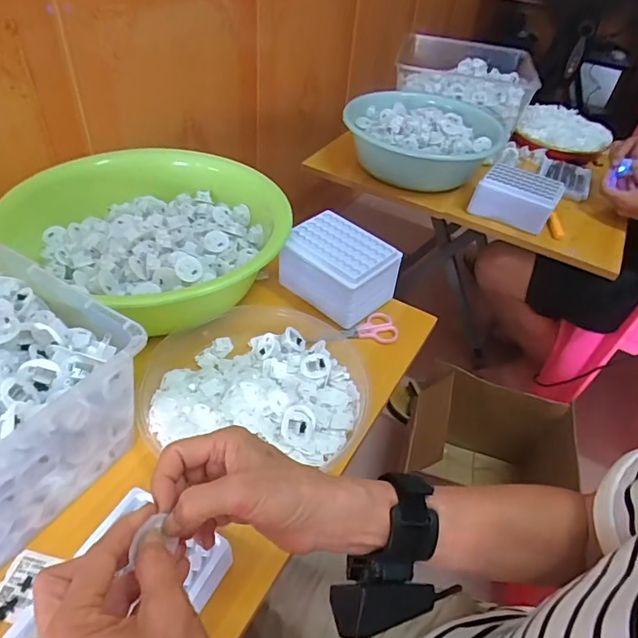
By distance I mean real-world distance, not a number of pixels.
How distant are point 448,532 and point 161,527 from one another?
182 mm

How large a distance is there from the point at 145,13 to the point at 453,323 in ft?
3.530

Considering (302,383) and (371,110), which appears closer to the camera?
(302,383)

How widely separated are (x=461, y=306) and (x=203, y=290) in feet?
3.563

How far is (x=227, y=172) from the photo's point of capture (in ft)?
2.254

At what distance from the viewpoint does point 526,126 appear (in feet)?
3.563

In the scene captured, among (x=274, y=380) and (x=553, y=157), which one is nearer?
(x=274, y=380)

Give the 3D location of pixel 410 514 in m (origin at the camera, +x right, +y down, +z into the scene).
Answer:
(0.059, 0.126, 0.308)

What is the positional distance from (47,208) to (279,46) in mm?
829

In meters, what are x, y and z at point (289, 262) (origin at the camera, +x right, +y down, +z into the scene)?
(-0.037, -0.073, 0.614)

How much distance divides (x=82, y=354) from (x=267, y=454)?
0.635 ft

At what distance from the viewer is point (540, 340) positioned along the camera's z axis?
3.514 feet

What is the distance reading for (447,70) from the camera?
3.639 ft

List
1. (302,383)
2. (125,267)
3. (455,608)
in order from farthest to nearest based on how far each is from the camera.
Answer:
(125,267), (302,383), (455,608)

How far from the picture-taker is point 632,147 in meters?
0.878

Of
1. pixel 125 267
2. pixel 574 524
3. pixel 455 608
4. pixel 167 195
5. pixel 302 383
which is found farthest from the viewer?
pixel 167 195

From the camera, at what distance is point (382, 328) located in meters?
0.618

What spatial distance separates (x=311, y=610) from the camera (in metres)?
0.446

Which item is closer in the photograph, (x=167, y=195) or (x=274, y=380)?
(x=274, y=380)

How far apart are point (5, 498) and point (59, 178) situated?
15.75 inches

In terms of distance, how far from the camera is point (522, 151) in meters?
1.056

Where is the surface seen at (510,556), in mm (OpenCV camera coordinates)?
(128, 159, 321)

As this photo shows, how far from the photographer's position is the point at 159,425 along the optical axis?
0.463 meters
